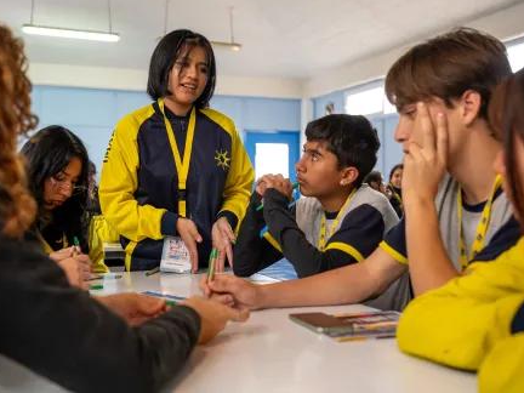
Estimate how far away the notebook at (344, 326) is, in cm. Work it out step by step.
Opposite edges: (289, 317), (399, 316)
Physical span ≈ 20.8 cm
Apparent span = √((399 - 289)² + (317 - 316)²) = 110 px
Focal length ≈ 560 px
Distance from the camera = focal length × physical span / apparent span = 560 × 20.8 / 110 = 105.9 cm
